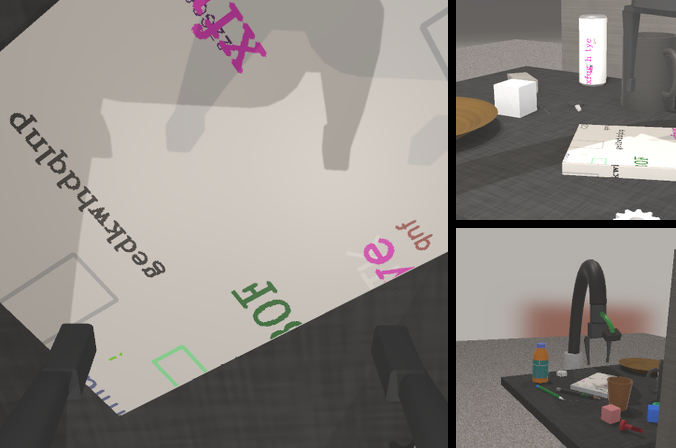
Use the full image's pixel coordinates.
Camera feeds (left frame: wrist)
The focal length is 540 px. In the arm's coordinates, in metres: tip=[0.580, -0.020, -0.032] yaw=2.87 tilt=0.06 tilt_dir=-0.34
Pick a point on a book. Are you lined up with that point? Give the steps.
Book: pixel (228, 167)
Where the gripper would land: (246, 218)
Error right in the image: about -0.006 m
Error up in the image: about 0.018 m
Image right, in the arm's axes = (cos(yaw), sin(yaw)) = (cos(2.87), sin(2.87)) = (-0.963, 0.268)
Image up, in the arm's axes = (-sin(yaw), cos(yaw)) = (-0.268, -0.963)
Move = error right * image right + error up * image up = -0.006 * (-0.963, 0.268) + 0.018 * (-0.268, -0.963) = (0.001, -0.019) m
Target = tip + move = (0.580, -0.020) + (0.001, -0.019) = (0.581, -0.039) m
Distance to move = sqrt(0.001^2 + (-0.019)^2) = 0.019 m
Lined up (within 0.02 m)? 0.019 < 0.02, so yes
